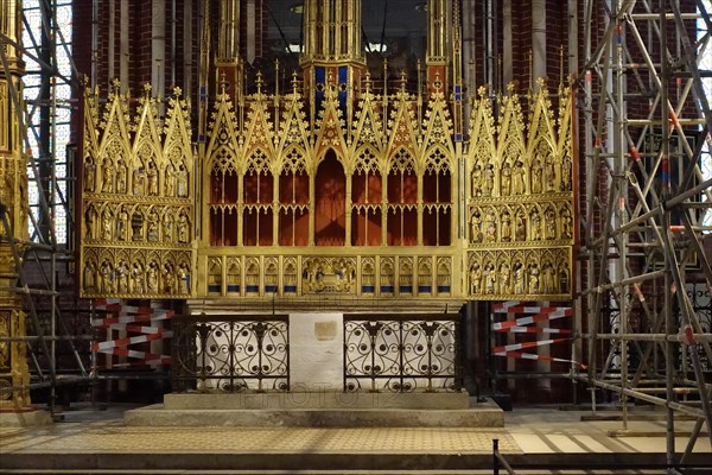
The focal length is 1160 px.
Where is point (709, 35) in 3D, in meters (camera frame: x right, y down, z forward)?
(2.65, -1.52, 8.68)

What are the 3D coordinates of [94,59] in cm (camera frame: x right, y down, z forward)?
(-387, -263, 1714)

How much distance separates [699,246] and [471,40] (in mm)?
9822

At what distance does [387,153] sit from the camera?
13.8 metres

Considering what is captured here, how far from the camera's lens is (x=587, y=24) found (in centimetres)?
1316

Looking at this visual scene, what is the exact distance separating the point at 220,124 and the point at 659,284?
6.68 meters

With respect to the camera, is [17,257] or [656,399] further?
[17,257]

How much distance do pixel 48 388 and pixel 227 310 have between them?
12.4 feet

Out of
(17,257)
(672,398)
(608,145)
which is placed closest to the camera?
(672,398)

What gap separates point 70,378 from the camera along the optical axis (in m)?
14.1

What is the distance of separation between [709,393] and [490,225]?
5.16 meters

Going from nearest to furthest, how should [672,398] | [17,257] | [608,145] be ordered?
[672,398] < [17,257] < [608,145]

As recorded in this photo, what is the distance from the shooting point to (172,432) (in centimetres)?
1168

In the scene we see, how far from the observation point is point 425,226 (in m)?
14.2

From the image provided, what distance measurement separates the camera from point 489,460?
996cm

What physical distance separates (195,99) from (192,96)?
0.06 m

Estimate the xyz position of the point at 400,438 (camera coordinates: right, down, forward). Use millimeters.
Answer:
(430, 1942, 11180)

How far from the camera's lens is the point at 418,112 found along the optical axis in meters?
14.1

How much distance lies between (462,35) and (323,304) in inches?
236

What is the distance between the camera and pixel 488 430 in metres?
11.9

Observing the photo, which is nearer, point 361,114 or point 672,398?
point 672,398

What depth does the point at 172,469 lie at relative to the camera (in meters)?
10.0
